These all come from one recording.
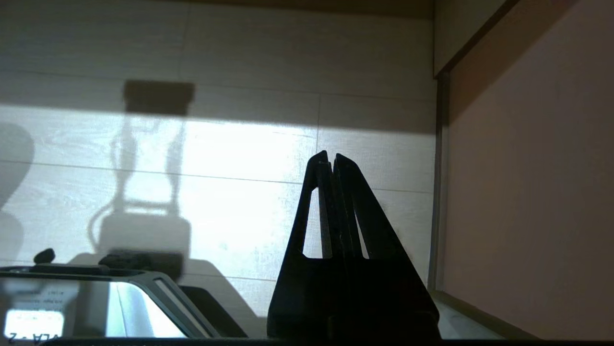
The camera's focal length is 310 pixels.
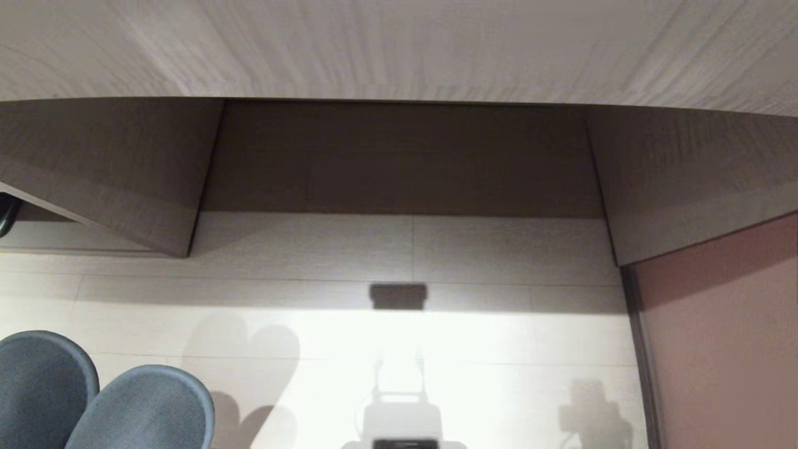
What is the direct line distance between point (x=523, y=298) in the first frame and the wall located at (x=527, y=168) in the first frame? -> They're about 159 millimetres apart.
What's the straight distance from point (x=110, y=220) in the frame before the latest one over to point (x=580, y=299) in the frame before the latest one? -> 744 millimetres or so.
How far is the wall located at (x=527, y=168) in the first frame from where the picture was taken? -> Somewhere near 392 millimetres.
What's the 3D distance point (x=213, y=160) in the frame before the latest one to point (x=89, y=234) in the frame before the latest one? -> Approximately 288 millimetres.
